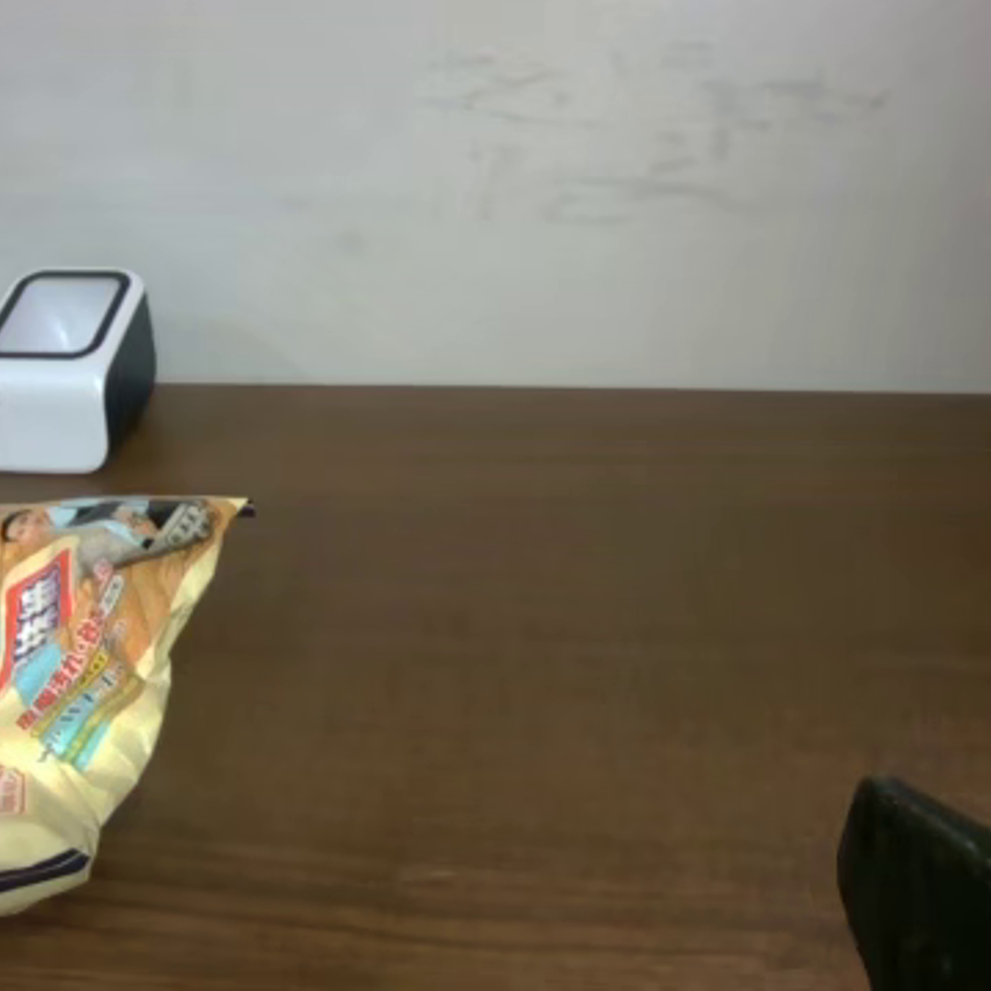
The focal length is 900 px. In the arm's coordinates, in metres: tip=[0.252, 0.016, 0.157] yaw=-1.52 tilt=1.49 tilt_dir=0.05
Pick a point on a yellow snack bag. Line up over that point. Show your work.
Yellow snack bag: at (37, 697)
Going straight down, the gripper lands: below the image
Gap right in the image ≈ -0.133 m
Gap up in the image ≈ 0.171 m
Image right, in the arm's axes = (cos(yaw), sin(yaw)) = (cos(-1.52), sin(-1.52)) = (0.051, -0.999)
Image up, in the arm's axes = (-sin(yaw), cos(yaw)) = (0.999, 0.051)
Move = gap right × image right + gap up × image up = -0.133 × (0.051, -0.999) + 0.171 × (0.999, 0.051) = (0.164, 0.142) m
New position = tip + move = (0.252, 0.016) + (0.164, 0.142) = (0.416, 0.158) m
Length of the move = √(0.164² + 0.142²) = 0.217 m
Already lined up (within 0.02 m)? 0.217 ≥ 0.02, so no
